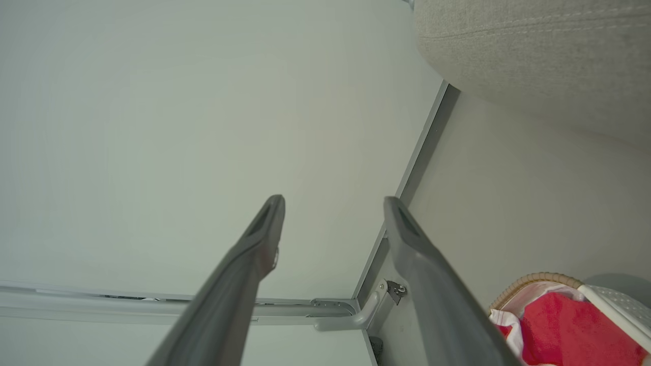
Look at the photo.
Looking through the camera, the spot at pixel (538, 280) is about 0.295m away.
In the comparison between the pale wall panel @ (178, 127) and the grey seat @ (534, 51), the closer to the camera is the grey seat.
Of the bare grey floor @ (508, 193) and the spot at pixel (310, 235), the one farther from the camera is the spot at pixel (310, 235).
